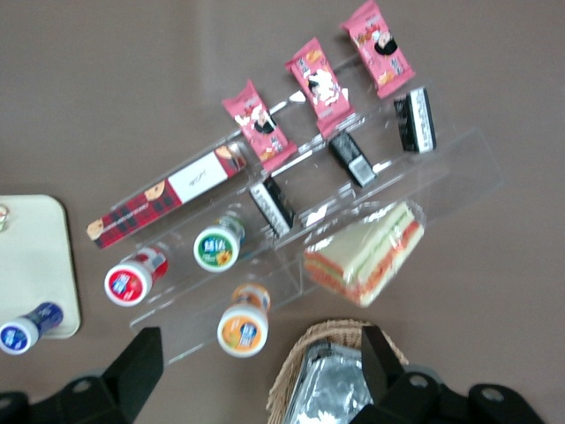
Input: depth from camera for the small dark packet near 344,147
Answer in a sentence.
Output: The camera sees the small dark packet near 344,147 at a depth of 16.5 in.
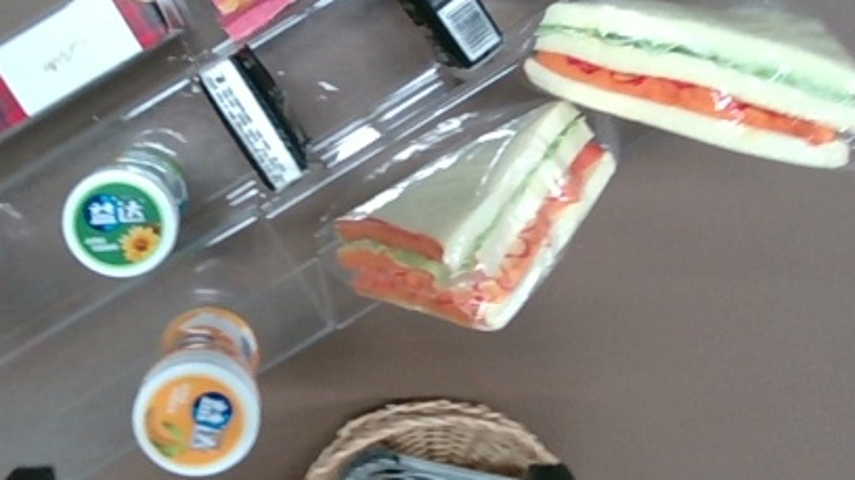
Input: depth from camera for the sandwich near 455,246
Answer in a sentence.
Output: The camera sees the sandwich near 455,246 at a depth of 12.9 in.
